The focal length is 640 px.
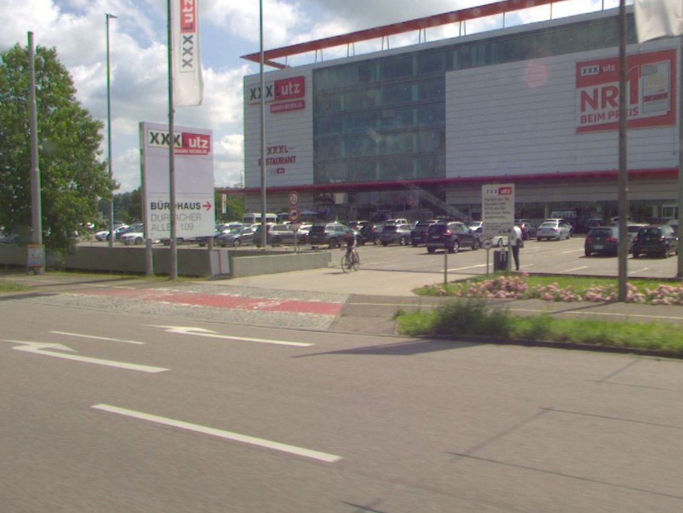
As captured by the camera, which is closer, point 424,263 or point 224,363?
point 224,363

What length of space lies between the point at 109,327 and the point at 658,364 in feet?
34.2

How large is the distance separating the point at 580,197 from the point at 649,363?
229ft

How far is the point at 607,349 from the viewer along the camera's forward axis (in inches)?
344

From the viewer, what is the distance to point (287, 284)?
21394 mm

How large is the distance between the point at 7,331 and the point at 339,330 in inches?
244

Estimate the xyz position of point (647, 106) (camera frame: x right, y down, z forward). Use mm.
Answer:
(34117, -16074, 66861)

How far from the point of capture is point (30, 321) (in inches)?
587

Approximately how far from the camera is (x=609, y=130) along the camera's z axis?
69766 millimetres

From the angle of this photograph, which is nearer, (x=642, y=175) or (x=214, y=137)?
(x=214, y=137)

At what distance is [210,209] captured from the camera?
2740cm

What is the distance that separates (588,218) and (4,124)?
199 ft

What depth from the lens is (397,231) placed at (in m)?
45.5

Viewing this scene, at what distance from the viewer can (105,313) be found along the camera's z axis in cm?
1652

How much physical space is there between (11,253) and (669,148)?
61662mm

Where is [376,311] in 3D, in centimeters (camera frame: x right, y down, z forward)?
(82, 118, 1443)

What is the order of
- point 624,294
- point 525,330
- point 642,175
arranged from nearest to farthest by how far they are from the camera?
point 525,330
point 624,294
point 642,175

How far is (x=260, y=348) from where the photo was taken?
10.4m

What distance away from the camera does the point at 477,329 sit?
10.3m

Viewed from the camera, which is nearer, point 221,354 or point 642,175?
point 221,354

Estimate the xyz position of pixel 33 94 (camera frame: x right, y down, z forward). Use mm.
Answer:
(-14141, -7324, 32402)

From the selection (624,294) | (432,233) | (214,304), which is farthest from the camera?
(432,233)

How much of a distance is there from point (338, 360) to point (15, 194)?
88.1 feet
